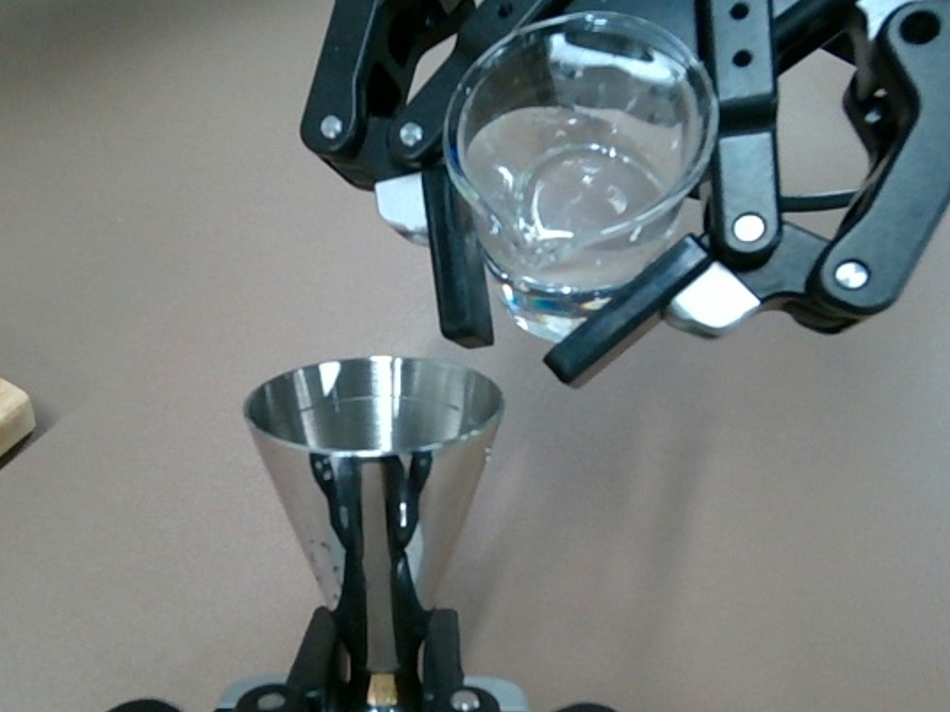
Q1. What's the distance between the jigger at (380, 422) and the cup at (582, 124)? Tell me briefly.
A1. Looks like 0.078 m.

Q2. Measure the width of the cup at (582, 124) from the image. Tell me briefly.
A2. About 0.057 m.

